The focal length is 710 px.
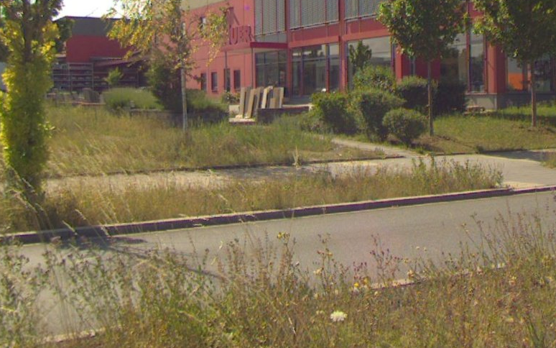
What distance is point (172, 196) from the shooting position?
985cm

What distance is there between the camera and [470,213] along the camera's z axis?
31.3ft

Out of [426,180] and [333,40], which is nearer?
[426,180]

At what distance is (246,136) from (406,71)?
1096 cm

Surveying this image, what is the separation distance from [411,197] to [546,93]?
2483cm

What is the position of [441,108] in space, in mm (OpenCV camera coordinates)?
(7105, -2743, 30485)

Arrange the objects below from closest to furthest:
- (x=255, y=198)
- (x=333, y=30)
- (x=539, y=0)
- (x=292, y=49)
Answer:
(x=255, y=198), (x=539, y=0), (x=333, y=30), (x=292, y=49)

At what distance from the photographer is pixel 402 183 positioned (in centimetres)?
1192

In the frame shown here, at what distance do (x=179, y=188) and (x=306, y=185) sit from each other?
2030 mm

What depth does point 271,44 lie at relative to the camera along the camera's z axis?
5237 cm

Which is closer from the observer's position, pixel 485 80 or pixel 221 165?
pixel 221 165

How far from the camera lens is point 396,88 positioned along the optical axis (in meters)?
26.3

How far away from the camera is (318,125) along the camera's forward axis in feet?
70.3

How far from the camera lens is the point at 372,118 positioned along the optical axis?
21.6 metres

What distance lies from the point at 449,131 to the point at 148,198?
48.2 ft

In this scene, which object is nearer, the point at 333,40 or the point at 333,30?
the point at 333,30

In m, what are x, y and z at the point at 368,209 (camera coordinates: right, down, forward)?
(1.27, 0.47, 9.99)

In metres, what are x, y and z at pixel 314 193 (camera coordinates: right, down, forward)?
(0.54, 0.28, 10.63)

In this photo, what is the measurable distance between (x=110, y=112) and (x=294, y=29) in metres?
23.8

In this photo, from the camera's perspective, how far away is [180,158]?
54.2 ft

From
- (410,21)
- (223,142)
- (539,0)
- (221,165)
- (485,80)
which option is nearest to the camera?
(221,165)

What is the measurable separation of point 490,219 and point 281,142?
1108 cm

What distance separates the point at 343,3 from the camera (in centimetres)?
4435
